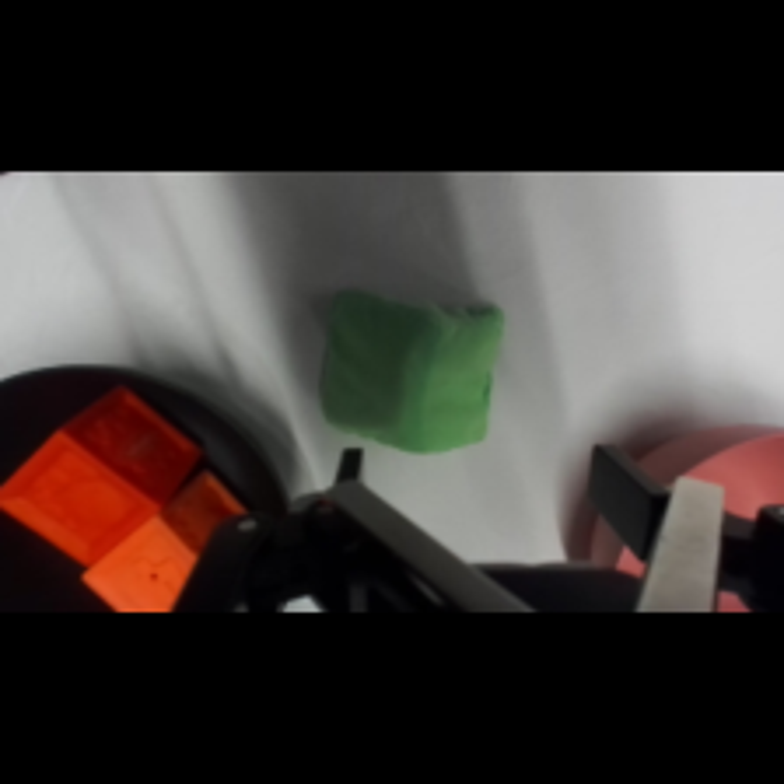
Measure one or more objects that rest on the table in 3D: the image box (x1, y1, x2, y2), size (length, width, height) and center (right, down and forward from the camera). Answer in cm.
green bean bag: [322, 290, 504, 455]; [9.4, 7.5, 4.5]; [1.2, -1.0, 22.7] cm

